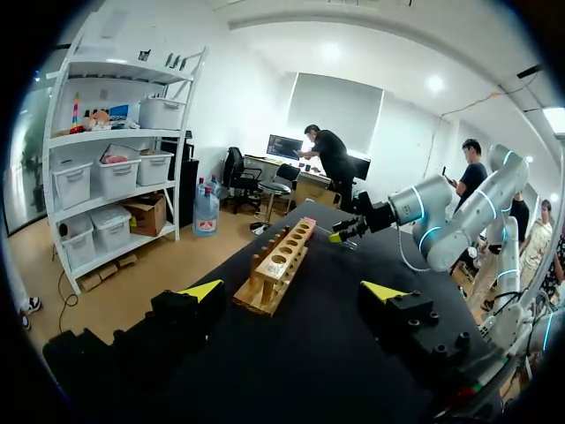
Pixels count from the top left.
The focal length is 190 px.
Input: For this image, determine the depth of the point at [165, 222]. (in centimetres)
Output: 144.2 cm
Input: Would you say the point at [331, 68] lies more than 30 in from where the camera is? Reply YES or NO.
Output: YES
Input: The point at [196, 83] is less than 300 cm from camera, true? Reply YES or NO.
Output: YES
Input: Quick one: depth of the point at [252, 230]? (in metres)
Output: 2.145 m
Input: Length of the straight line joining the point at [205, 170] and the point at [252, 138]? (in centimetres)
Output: 102.6 cm
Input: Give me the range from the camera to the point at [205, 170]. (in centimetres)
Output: 219.7 cm
